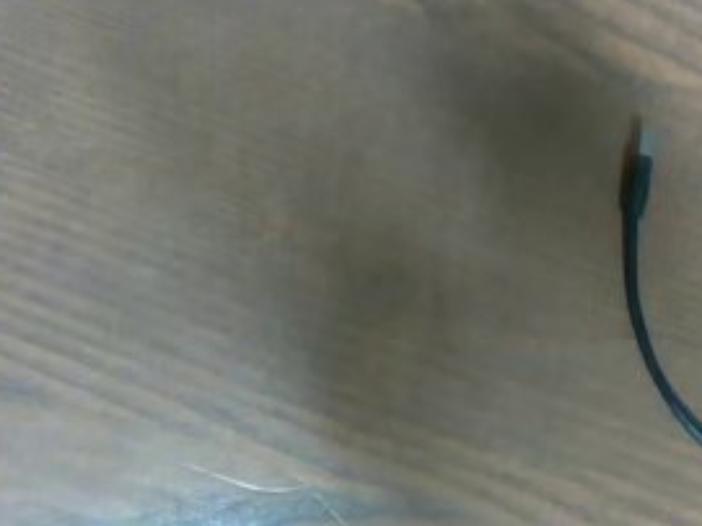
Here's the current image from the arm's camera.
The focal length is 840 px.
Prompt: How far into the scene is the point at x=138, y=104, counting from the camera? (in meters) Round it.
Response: Looks like 0.33 meters.

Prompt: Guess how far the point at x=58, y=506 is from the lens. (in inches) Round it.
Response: Maybe 12 inches.

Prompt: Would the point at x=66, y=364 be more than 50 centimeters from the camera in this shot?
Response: No

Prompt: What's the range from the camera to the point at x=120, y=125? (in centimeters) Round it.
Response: Roughly 33 centimeters.

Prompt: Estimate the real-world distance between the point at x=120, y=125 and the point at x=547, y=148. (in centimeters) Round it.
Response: 16 centimeters or so.

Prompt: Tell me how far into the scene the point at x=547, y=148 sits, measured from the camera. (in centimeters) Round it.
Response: Roughly 33 centimeters from the viewpoint.

